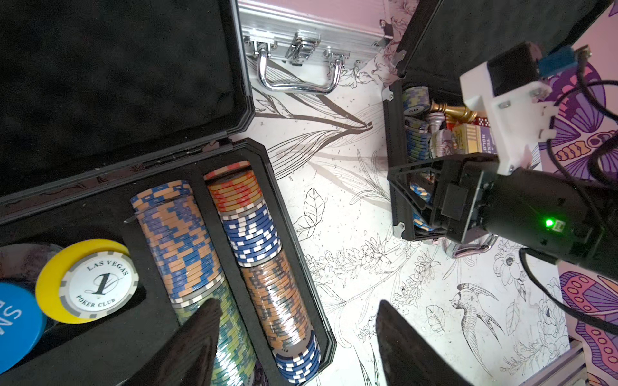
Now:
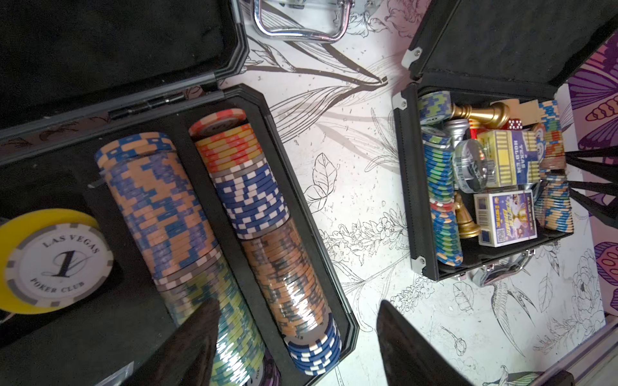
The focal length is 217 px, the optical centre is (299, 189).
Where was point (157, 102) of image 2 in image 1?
[180, 154]
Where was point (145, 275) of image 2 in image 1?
[163, 294]
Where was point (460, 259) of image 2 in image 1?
moved
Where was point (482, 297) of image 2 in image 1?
[453, 319]
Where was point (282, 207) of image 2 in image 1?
[276, 241]
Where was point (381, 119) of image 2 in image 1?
[365, 159]
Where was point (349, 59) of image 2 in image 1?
[339, 106]
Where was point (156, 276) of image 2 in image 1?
[173, 296]
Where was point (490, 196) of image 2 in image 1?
moved
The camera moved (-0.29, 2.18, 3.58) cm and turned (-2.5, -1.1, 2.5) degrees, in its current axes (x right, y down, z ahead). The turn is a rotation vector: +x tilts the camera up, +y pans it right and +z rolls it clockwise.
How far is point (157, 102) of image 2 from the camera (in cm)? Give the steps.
Same point in image 1: (180, 154)
Lens distortion: small
With the camera's turn undone = (180, 154) rotated by (2.5, 1.1, -2.5) degrees = (183, 150)
Shift in y = 150 − 102 = 48 px
Pixels from centre = 150 − 189 = -39 px
Depth = (focal length × move down − pixels from centre × move ahead) ÷ shift = (217 × 2.18 − (-39) × 3.58) ÷ 48 = (473.06 − (-139.62)) ÷ 48 = 612.68 ÷ 48 = 12.8 cm
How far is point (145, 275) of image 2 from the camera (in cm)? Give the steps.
Same point in image 1: (163, 294)
Lens distortion: small
With the camera's turn undone = (163, 294) rotated by (2.5, 1.1, -2.5) degrees = (176, 287)
Shift in x = 176 − 145 = 31 px
Pixels from centre = 176 − 299 = -123 px
Depth = (focal length × move right − pixels from centre × move ahead) ÷ shift = (217 × (-0.29) − (-123) × 3.58) ÷ 31 = (-62.93 − (-440.34)) ÷ 31 = 377.41 ÷ 31 = 12.2 cm
